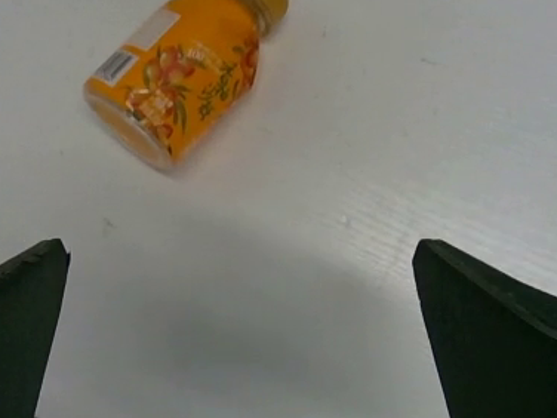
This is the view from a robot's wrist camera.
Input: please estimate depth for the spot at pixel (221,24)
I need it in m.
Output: approx. 0.287 m
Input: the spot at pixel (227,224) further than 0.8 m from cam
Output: no
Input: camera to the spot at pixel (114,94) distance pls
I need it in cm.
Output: approx. 26.7 cm
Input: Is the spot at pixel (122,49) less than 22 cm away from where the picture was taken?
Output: no
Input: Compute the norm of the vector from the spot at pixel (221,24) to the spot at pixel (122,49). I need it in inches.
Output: approx. 2.0 in
